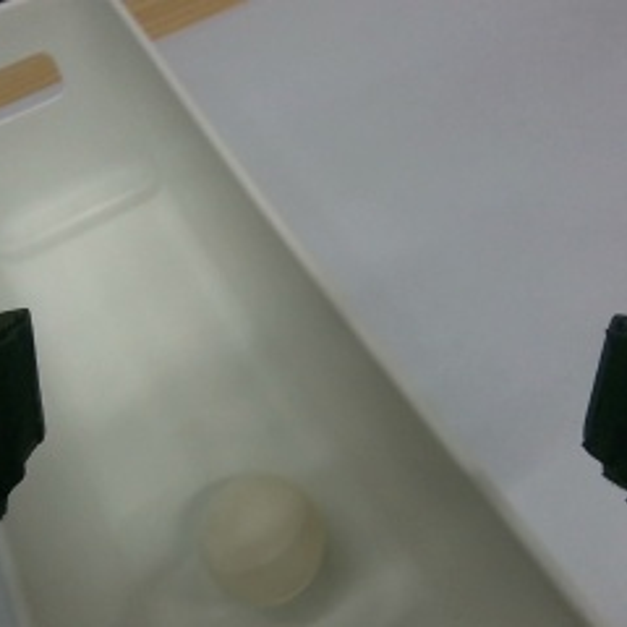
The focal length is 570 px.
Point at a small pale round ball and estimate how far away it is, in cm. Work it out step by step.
Position in the image: (262, 539)
Endpoints: (199, 540), (325, 540)
Size in pixels = 325 - 199 = 126 px
Real size ≈ 4.5 cm
Distance from the camera = focal length · real size / size in pixels = 570 · 4.5 / 126 = 20.4 cm
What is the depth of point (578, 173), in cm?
27.0
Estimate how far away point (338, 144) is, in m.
0.289
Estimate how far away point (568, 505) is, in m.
0.202
